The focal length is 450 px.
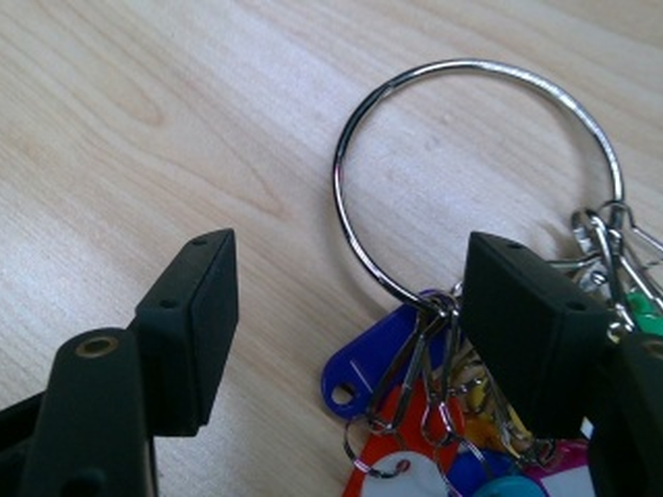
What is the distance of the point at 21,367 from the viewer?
0.408 feet

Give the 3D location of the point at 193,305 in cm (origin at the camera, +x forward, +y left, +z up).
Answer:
(7.1, 2.2, -0.9)

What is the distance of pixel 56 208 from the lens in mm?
133

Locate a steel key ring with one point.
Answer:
(481,63)

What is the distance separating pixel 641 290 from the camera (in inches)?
5.37

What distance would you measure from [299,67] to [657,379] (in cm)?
12.7

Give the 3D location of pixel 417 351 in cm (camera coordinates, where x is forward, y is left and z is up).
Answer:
(12.1, -2.3, -2.7)

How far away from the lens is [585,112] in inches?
5.87

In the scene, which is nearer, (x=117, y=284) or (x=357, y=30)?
(x=117, y=284)

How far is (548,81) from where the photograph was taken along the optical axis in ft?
0.491

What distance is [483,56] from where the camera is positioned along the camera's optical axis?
153 millimetres

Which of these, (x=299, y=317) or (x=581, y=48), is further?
(x=581, y=48)

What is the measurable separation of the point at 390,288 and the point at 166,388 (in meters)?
0.074

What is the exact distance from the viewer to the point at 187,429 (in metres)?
0.073

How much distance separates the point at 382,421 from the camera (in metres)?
0.120

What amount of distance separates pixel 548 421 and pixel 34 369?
0.130m

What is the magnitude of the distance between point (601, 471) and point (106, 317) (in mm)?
122

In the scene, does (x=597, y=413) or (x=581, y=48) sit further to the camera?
(x=581, y=48)
